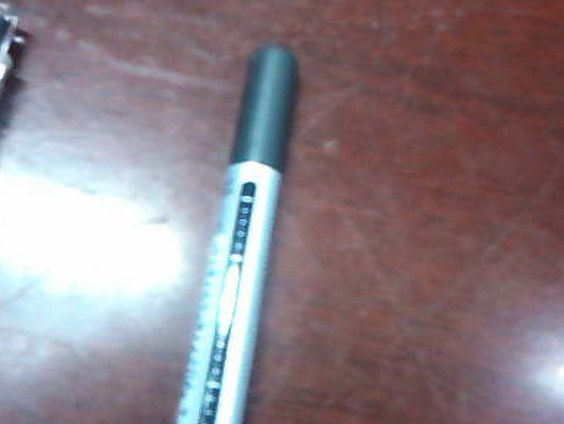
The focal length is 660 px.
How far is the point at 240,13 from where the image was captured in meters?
0.126

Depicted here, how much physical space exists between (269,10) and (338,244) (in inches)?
1.84

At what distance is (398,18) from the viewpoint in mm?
131

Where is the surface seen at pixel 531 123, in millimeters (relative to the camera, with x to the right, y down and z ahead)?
(46, -16, 129)

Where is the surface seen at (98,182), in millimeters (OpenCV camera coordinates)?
(-32, -5, 114)

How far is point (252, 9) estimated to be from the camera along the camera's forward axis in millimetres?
127

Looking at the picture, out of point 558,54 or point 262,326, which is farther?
point 558,54

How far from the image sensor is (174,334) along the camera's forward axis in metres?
0.109

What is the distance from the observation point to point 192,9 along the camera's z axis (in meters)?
0.125

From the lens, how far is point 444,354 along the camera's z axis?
4.56 inches

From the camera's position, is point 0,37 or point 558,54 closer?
point 0,37

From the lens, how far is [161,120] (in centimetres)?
11.9

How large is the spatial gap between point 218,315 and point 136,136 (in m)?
0.038

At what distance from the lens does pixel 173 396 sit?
0.351 ft

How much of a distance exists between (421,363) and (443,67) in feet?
0.181

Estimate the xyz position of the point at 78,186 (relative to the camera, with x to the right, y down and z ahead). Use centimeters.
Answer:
(-3.5, -0.4, 11.3)

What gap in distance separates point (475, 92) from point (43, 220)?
3.25 inches

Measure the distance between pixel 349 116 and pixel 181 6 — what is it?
38mm

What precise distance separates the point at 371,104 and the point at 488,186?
26 millimetres

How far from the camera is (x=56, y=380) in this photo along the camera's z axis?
10.5 cm

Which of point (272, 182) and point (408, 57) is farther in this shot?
point (408, 57)
